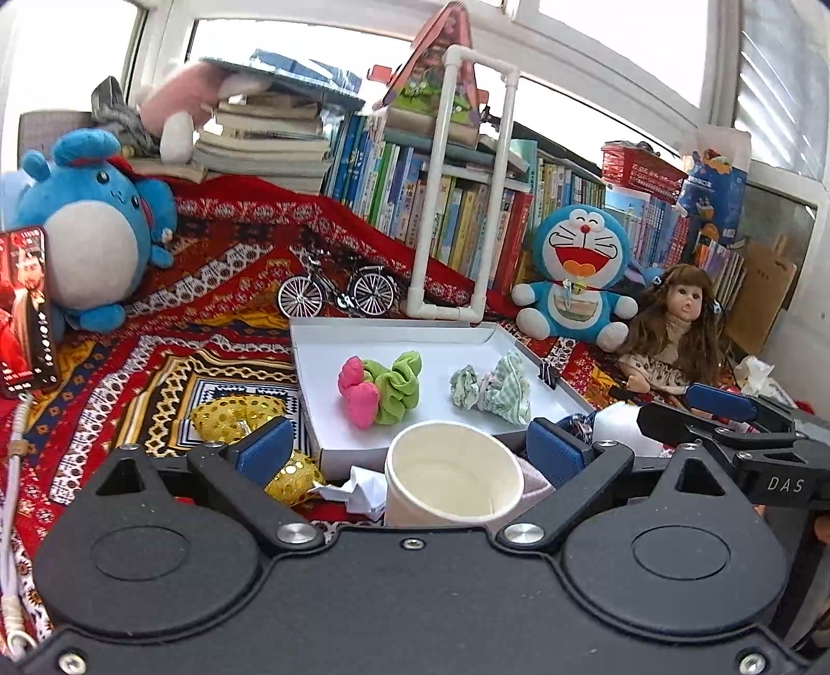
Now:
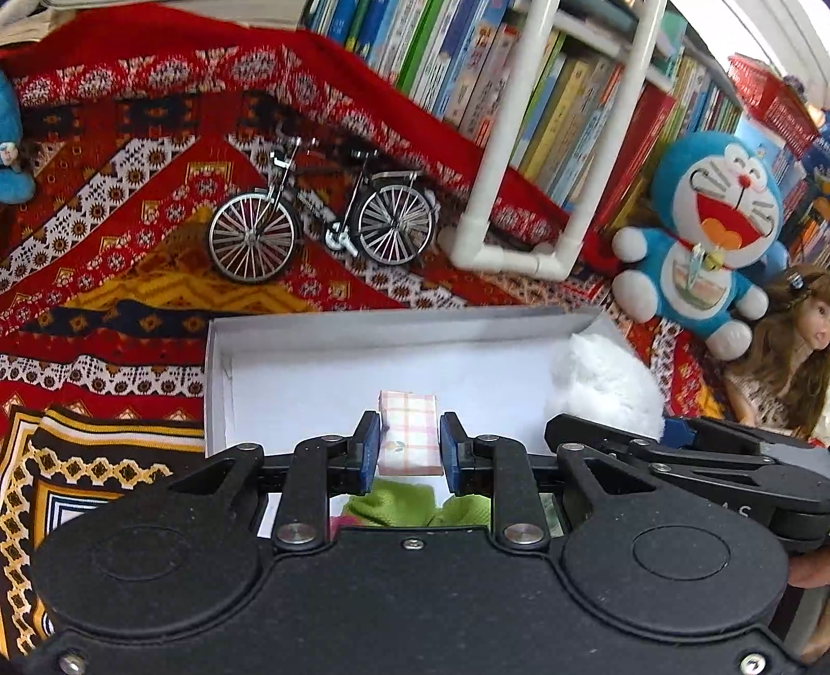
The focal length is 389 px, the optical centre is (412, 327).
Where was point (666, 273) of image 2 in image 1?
[551, 305]
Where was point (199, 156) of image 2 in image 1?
[274, 256]
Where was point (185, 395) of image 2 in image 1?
[274, 352]
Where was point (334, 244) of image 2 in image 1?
[342, 305]
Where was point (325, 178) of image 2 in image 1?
[335, 274]
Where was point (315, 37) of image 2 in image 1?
[326, 198]
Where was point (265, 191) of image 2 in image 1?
[306, 276]
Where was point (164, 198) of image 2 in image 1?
[253, 276]
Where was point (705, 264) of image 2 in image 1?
[573, 290]
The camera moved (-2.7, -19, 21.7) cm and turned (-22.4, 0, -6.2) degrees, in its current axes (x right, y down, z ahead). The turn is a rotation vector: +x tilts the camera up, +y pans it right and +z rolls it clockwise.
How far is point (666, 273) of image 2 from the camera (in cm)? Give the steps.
Same point in image 1: (551, 305)
Lens distortion: too large to triangulate
Depth ≈ 35.8 cm
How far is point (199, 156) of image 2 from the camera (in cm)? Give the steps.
Same point in image 1: (274, 256)
Lens distortion: too large to triangulate
Depth ≈ 21.3 cm
